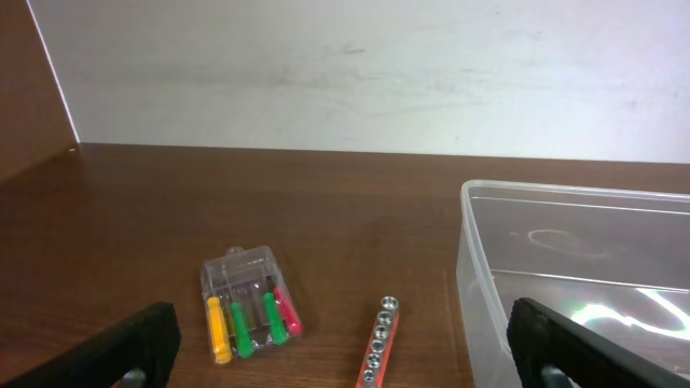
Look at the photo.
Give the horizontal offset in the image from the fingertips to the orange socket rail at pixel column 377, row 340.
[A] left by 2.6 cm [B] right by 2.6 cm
B
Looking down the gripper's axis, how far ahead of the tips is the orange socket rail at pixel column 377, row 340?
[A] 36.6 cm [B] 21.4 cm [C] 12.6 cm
C
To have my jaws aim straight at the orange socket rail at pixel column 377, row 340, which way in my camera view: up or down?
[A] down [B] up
A
